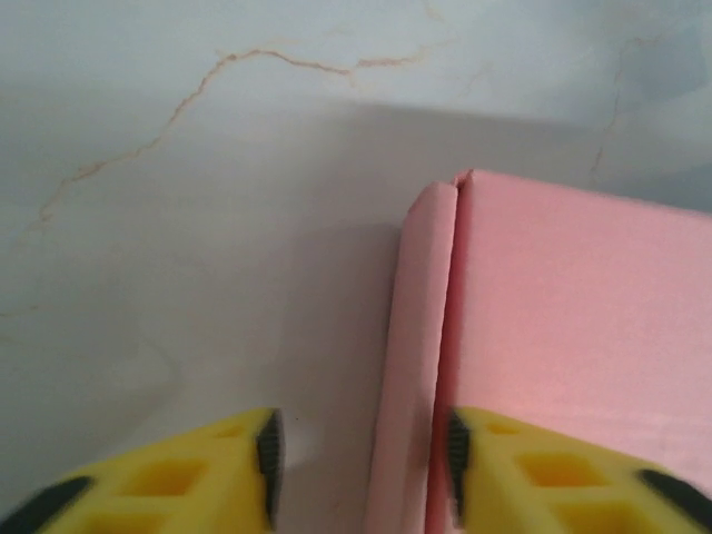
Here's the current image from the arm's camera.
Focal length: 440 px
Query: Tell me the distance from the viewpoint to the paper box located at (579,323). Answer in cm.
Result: 11.1 cm
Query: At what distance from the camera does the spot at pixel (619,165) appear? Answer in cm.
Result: 23.3 cm
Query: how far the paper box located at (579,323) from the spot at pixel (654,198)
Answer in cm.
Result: 19.1 cm
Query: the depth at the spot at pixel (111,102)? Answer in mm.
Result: 103 mm
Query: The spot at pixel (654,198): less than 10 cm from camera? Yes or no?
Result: no
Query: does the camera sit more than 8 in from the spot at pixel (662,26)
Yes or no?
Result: yes
